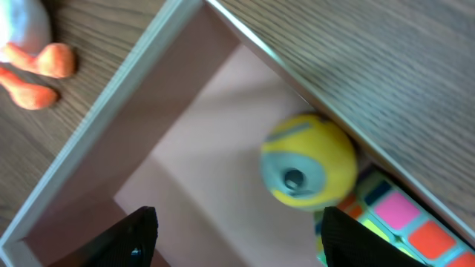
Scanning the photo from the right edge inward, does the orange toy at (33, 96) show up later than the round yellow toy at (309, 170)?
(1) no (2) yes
(2)

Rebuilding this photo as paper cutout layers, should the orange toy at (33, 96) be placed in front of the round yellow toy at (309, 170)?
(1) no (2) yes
(1)

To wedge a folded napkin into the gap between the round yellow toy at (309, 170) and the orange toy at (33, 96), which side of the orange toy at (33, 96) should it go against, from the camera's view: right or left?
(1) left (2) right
(2)

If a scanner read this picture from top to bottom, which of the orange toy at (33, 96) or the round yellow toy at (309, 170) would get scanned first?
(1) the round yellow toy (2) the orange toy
(2)

